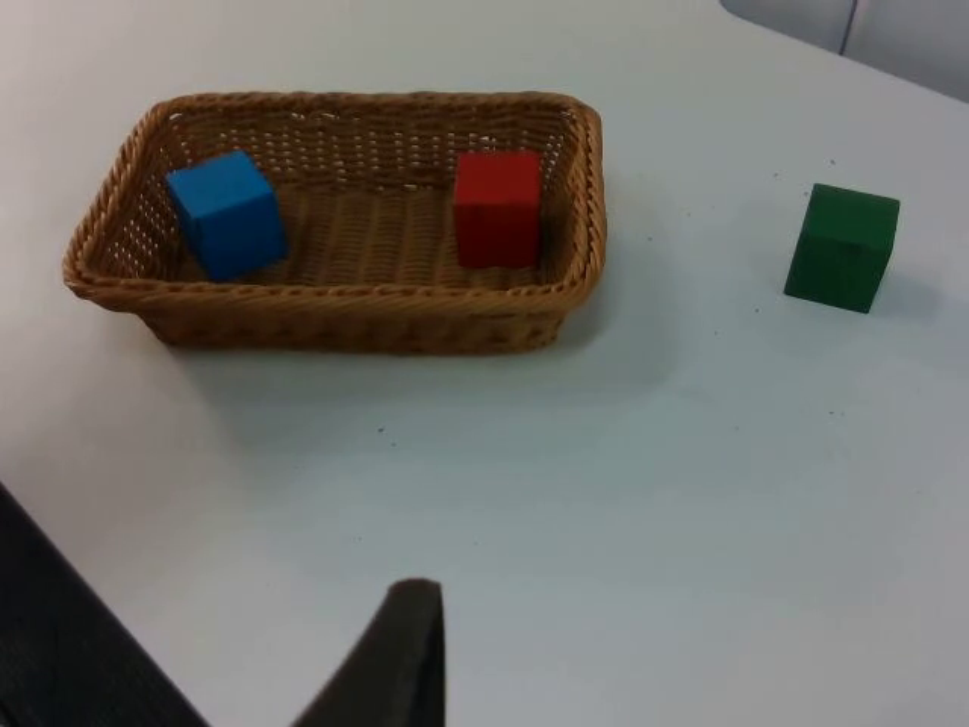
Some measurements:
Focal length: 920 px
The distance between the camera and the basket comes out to 479 mm.
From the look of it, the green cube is 525 mm from the camera.
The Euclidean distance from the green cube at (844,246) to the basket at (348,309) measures 280 mm.
